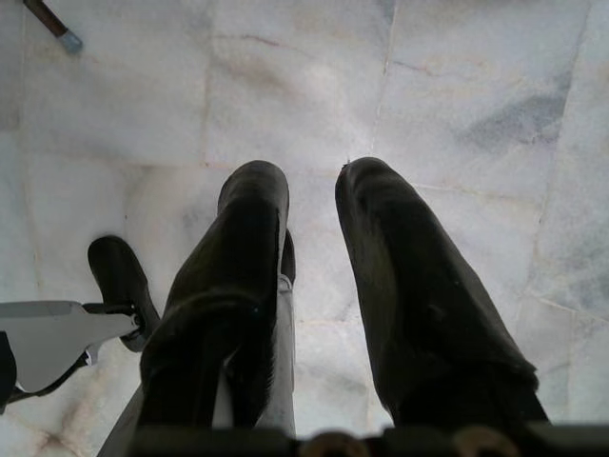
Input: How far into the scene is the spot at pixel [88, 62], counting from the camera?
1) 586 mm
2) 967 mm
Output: 1
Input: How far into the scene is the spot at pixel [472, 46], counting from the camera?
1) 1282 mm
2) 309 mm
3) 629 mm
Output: 3
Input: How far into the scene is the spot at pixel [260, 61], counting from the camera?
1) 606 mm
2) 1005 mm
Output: 1
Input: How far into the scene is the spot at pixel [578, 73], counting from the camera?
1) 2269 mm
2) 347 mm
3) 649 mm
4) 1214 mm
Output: 3
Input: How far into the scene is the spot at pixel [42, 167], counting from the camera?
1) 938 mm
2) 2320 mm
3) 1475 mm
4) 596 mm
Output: 4
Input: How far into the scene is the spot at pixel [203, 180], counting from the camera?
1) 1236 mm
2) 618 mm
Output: 2
